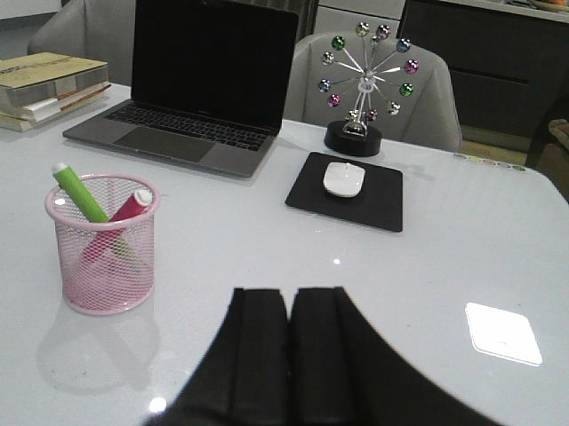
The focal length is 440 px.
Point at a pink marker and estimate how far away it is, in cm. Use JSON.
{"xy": [137, 203], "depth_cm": 34.9}
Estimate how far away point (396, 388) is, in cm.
7.4
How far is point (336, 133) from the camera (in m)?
0.789
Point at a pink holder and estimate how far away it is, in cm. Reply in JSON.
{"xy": [105, 257], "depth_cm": 35.9}
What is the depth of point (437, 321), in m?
0.443
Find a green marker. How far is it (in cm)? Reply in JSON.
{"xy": [64, 173], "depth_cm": 37.1}
